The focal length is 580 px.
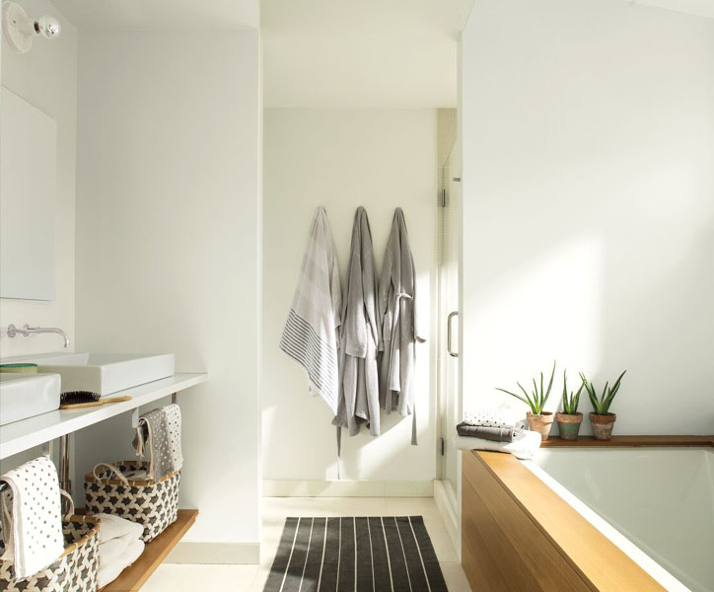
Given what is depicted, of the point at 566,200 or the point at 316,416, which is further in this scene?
the point at 316,416

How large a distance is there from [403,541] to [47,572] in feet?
5.56

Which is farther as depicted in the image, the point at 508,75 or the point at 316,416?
the point at 316,416

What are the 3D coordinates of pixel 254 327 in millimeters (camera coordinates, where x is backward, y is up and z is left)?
(-2465, -133, 437)

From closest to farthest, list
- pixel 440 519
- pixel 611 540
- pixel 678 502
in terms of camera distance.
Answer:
1. pixel 611 540
2. pixel 678 502
3. pixel 440 519

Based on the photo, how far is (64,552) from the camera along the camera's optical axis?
146 cm

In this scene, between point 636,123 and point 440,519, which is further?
point 440,519

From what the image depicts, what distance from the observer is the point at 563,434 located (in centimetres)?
235

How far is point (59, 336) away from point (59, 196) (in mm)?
568

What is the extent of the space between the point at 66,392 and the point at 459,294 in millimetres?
1589

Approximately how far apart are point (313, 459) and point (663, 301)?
203 cm

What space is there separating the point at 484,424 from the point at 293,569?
3.33 feet

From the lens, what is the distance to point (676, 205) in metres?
2.48

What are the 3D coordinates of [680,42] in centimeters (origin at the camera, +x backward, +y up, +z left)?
(-248, 109, -139)

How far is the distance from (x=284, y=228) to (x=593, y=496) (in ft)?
6.92

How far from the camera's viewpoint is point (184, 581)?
230 centimetres

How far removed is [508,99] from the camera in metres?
2.48

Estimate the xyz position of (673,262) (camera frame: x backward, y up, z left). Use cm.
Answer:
(-248, 14, -136)

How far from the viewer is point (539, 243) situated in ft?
8.11

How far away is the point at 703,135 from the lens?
2.49 m

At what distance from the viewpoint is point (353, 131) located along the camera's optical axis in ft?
11.1

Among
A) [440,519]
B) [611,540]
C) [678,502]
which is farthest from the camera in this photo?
[440,519]

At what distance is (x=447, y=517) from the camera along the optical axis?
112 inches
